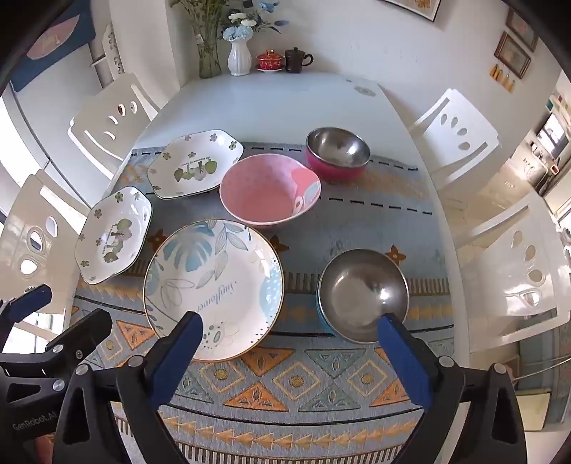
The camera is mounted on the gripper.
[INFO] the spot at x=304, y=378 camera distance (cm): 24.3
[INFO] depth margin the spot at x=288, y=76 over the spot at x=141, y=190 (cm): 25.4
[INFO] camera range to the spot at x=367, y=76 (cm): 65.0
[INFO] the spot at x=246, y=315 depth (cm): 26.2
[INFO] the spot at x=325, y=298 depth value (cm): 24.3
